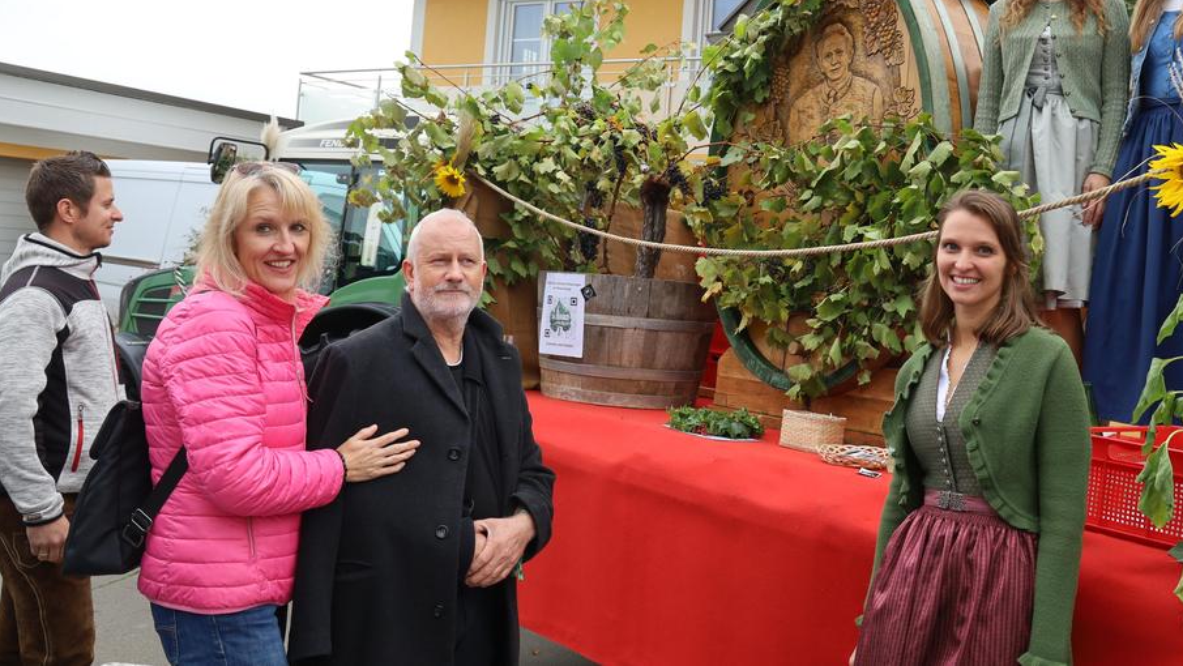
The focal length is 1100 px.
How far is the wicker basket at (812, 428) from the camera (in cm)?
347.7
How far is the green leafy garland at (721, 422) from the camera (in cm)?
372.7
